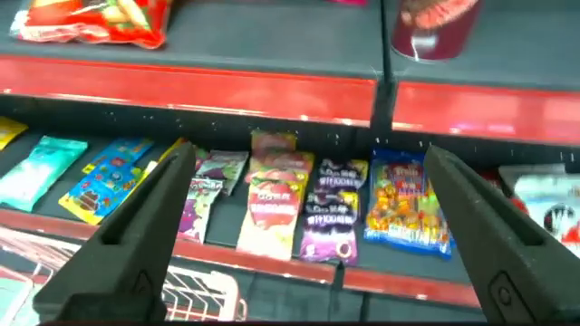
Question: I want to know how far point column 565, row 155 is from the camera. [centimetres] Don't use digits.
Answer: sixty-five centimetres

Question: Which of the two, point column 145, row 19 or point column 360, row 194, is further from the camera?
Answer: point column 360, row 194

Question: how far away is point column 127, row 160 from the camera in this shot
[centimetres] Don't use digits.
Answer: seventy-six centimetres

Question: Between point column 454, row 29 and point column 136, row 71, how much farther out is the latter (centimetres)? Don't use digits.
Answer: six centimetres

Question: I'd like to know the distance between point column 360, row 194 and point column 454, row 29. [centimetres] Don't use digits.
Answer: forty-four centimetres

Question: In the actual world, point column 136, row 71 is how far from point column 145, row 19 (centimetres)? Don't use digits.
Answer: five centimetres

